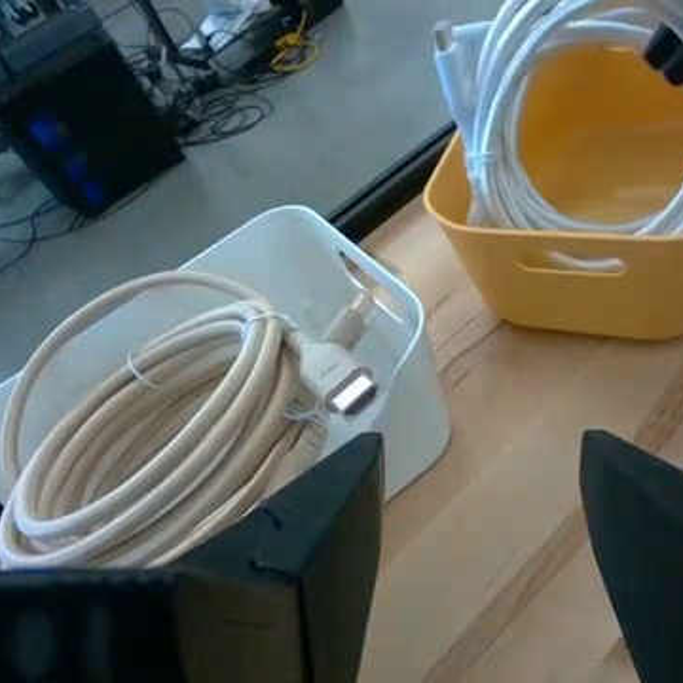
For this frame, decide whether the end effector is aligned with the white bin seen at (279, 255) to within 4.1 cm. no
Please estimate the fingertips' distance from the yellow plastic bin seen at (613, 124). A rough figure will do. 35 cm
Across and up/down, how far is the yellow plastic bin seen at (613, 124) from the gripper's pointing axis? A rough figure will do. right: 11 cm and up: 6 cm
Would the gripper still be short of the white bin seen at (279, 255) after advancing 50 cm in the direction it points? no
